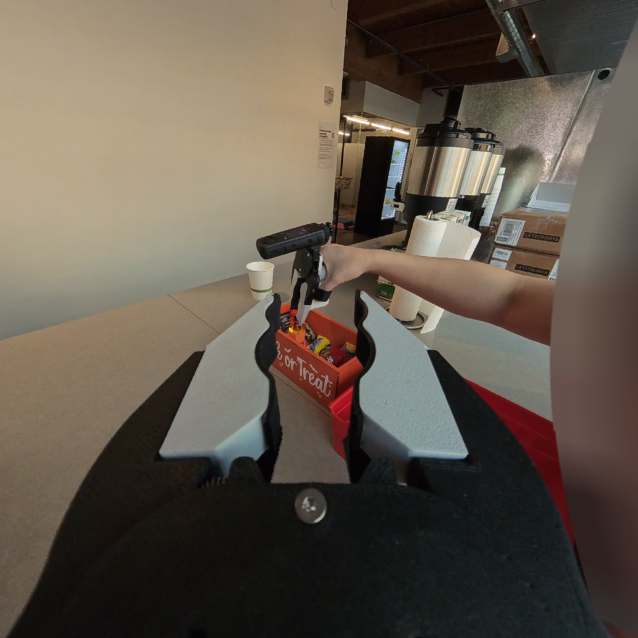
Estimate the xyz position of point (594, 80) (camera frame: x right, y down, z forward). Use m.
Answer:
(1.588, -1.372, 1.540)

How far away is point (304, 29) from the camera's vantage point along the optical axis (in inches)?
88.89

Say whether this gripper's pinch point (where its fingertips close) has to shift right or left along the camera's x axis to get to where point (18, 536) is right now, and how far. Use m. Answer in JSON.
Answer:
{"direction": "left", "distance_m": 0.358}

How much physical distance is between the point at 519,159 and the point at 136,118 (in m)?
2.58

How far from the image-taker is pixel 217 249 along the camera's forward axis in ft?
8.04

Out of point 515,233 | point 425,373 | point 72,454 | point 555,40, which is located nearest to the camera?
point 425,373

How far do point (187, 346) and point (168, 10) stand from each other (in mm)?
2240

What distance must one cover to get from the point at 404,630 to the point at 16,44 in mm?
2356

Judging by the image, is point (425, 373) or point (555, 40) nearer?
point (425, 373)

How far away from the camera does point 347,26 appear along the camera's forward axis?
13.946 ft

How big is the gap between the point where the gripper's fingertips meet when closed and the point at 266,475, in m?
0.34

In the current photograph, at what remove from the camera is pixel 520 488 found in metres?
0.06

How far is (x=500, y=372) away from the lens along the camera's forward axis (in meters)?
0.63

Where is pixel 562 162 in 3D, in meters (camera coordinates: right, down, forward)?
(1.590, -1.018, 1.747)

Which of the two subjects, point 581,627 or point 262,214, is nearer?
point 581,627

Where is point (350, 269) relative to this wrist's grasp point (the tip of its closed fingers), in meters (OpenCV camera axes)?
(0.057, -0.075, 0.330)

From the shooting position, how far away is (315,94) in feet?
8.48

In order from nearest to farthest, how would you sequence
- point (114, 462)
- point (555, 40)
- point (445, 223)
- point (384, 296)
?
point (114, 462)
point (445, 223)
point (384, 296)
point (555, 40)

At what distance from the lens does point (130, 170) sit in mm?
1778

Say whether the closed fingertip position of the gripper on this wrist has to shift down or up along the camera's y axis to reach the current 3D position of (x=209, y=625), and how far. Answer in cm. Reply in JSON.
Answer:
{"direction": "down", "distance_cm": 5.8}

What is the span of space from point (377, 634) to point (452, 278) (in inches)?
19.37

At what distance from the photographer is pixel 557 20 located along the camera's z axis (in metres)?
2.17

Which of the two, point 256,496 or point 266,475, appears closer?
point 256,496

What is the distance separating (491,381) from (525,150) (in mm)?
2088

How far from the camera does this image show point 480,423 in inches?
2.70

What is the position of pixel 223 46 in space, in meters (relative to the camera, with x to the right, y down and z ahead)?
(-0.675, -1.919, 1.884)

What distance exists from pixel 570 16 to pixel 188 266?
366.8cm
